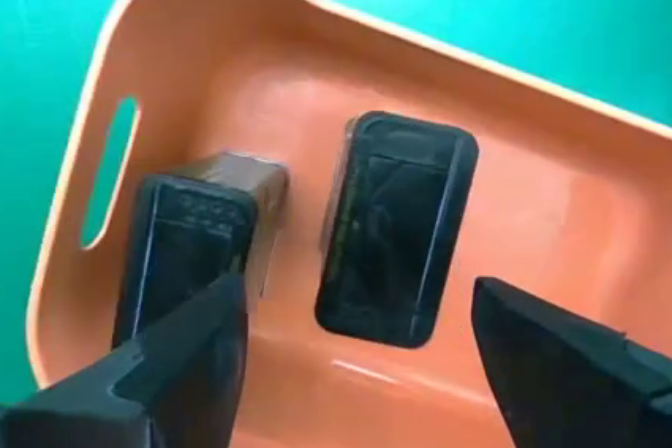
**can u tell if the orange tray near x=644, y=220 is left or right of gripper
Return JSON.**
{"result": "right"}

